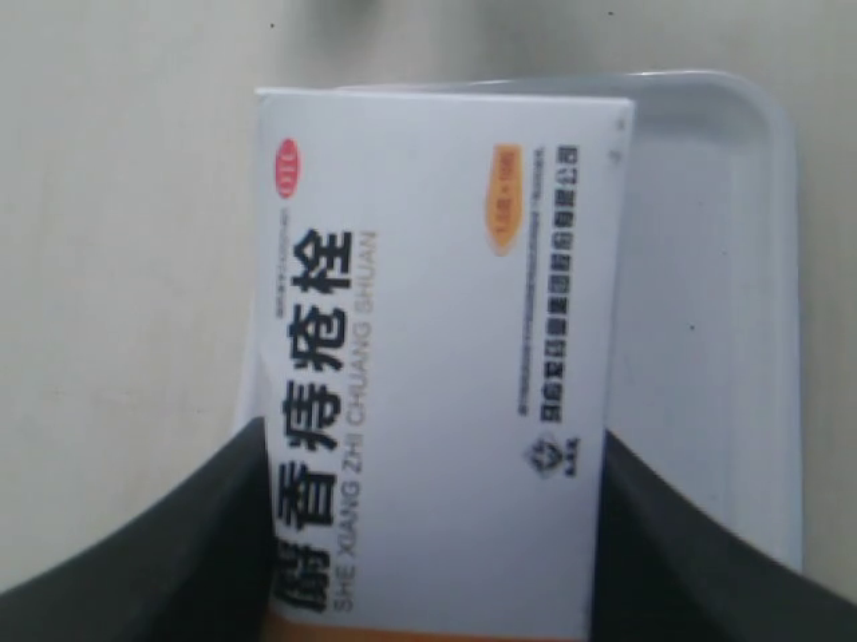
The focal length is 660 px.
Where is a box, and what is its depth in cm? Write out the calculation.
Location: (438, 230)
Edge pixels: (262, 364), (606, 373)
Size in the image = sqrt((606 - 262)^2 + (373 - 364)^2) = 344 px
True size: about 4.7 cm
Distance = focal length * true size / size in the image = 660 * 4.7 / 344 = 9.0 cm
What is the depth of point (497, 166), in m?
0.088
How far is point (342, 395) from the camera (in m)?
0.091
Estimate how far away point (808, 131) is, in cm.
23.3
